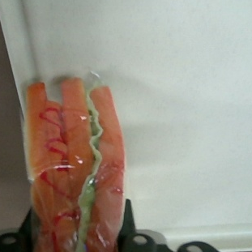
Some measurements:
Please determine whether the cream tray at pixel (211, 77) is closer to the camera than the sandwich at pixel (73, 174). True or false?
false
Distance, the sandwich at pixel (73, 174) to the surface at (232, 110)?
roughly 12.3 centimeters
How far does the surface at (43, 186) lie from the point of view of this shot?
roughly 12.6 centimeters
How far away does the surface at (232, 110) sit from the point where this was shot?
roughly 20.7 centimeters
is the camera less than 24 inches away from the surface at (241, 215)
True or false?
true
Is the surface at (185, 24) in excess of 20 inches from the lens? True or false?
false
